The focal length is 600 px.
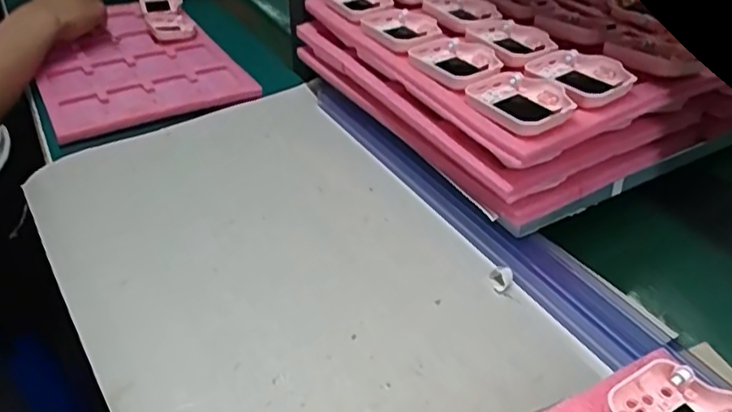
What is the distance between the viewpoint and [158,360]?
0.429 m

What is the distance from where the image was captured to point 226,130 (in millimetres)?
644

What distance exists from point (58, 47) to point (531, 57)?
606mm

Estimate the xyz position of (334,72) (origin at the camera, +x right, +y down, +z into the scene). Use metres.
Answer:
(-0.034, -0.147, 0.656)

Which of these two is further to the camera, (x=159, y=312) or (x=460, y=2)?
(x=460, y=2)

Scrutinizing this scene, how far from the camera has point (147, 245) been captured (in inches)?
19.36

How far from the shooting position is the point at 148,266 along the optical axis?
1.582 ft

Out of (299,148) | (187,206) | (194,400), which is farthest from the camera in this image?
(299,148)

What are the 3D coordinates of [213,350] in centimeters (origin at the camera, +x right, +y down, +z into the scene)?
(-11.0, 10.4, 42.9)

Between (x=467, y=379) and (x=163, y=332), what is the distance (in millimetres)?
225

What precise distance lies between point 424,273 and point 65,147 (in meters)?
0.408

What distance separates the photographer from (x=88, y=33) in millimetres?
810

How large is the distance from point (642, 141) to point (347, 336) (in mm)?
305

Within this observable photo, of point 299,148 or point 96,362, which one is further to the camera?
point 299,148

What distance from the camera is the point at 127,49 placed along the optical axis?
32.73 inches

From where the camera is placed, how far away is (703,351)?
17.01 inches

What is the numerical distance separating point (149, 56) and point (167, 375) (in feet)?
1.801

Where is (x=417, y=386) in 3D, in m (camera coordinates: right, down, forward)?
(0.035, 0.121, 0.400)

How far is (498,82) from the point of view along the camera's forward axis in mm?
505

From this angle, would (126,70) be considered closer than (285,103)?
No

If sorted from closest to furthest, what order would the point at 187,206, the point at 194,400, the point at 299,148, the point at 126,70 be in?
the point at 194,400 → the point at 187,206 → the point at 299,148 → the point at 126,70

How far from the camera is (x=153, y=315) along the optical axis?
17.85 inches

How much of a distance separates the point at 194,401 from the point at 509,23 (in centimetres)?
44.1
